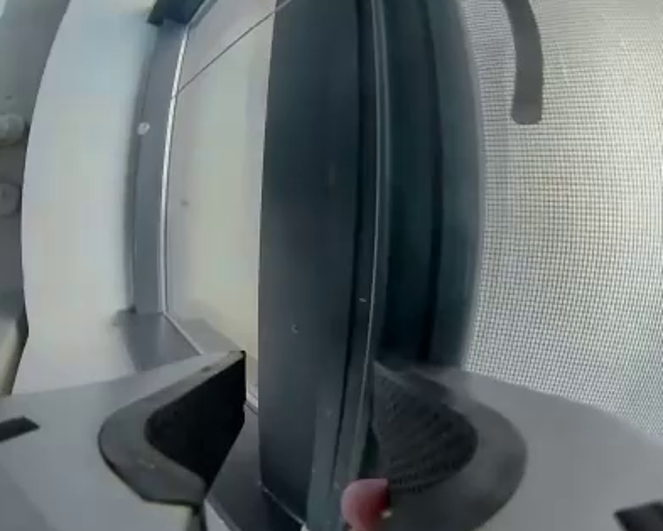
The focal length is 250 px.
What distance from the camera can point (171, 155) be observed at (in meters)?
0.550

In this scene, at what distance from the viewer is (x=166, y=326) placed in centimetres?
56.2

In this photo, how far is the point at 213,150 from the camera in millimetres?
432

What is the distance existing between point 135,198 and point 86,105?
0.966 feet

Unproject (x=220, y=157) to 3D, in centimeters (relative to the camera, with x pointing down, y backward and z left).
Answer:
(-20.0, -41.9, 20.7)

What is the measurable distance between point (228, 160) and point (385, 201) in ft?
1.303

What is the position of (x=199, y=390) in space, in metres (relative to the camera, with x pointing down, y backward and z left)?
(0.045, -0.078, 0.044)

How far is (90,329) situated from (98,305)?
71mm

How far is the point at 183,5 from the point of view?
40.6 cm

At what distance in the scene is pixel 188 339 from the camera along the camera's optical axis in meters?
0.525

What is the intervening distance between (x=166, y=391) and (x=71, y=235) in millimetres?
720

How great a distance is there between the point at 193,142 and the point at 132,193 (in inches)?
9.60

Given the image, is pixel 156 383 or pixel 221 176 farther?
pixel 221 176

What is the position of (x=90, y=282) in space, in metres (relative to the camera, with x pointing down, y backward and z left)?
(0.065, -0.506, 0.628)

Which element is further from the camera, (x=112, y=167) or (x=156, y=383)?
(x=112, y=167)

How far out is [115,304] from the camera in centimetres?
56.0

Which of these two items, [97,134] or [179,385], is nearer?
[179,385]

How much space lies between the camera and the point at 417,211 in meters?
0.106

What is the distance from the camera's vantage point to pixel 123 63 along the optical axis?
42.9cm

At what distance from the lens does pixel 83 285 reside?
493mm

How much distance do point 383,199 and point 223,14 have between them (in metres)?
0.670
